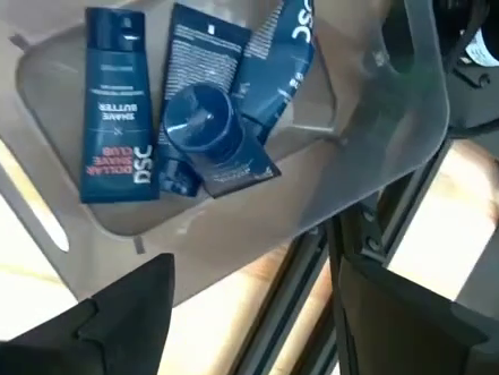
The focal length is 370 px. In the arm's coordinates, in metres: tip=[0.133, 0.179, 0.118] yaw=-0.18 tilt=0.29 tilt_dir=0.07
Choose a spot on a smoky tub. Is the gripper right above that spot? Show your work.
Smoky tub: pixel (9, 79)
Where the gripper would land: (187, 184)
Gap right in the picture: about -0.089 m
Gap up in the picture: about 0.058 m
Picture right, in the arm's axes = (cos(yaw), sin(yaw)) = (cos(-0.18), sin(-0.18)) = (0.984, -0.179)
Picture up, in the arm's axes = (-sin(yaw), cos(yaw)) = (0.179, 0.984)
Move = gap right * picture right + gap up * picture up = -0.089 * (0.984, -0.179) + 0.058 * (0.179, 0.984) = (-0.077, 0.073) m
New position = tip + move = (0.133, 0.179) + (-0.077, 0.073) = (0.056, 0.252) m
Distance to move = sqrt((-0.077)^2 + 0.073^2) = 0.106 m
Lined up (within 0.02 m)? 0.106 >= 0.02, so no
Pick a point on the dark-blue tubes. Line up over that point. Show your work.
Dark-blue tubes: pixel (183, 108)
Where the gripper would land: (187, 184)
Gap right in the picture: about -0.006 m
Gap up in the picture: about 0.044 m
Picture right, in the arm's axes = (cos(yaw), sin(yaw)) = (cos(-0.18), sin(-0.18)) = (0.984, -0.179)
Picture up, in the arm's axes = (-sin(yaw), cos(yaw)) = (0.179, 0.984)
Move = gap right * picture right + gap up * picture up = -0.006 * (0.984, -0.179) + 0.044 * (0.179, 0.984) = (0.002, 0.044) m
New position = tip + move = (0.133, 0.179) + (0.002, 0.044) = (0.135, 0.223) m
Distance to move = sqrt(0.002^2 + 0.044^2) = 0.044 m
Lined up already (within 0.02 m)? 0.044 >= 0.02, so no
